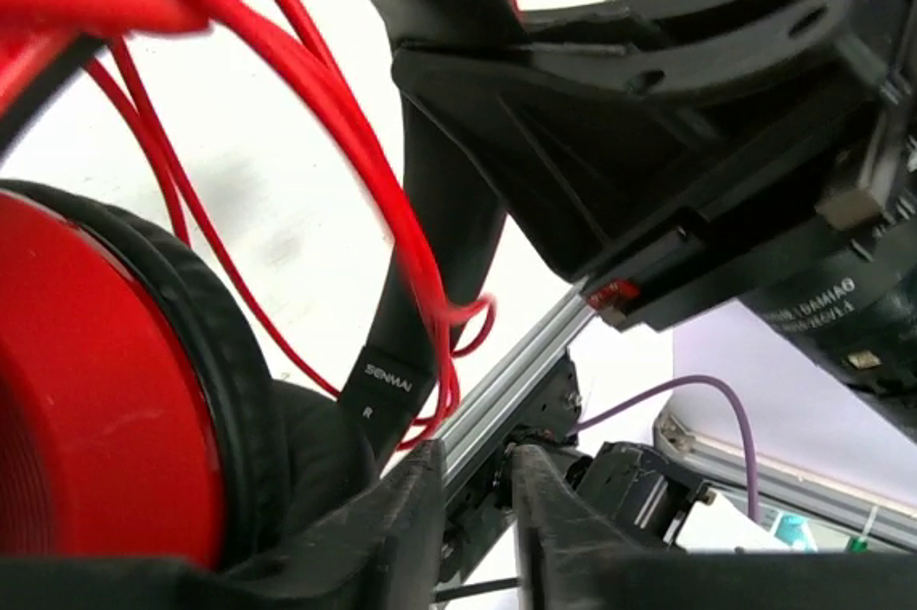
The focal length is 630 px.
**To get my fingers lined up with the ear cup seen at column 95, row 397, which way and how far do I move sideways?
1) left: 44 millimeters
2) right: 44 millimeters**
1

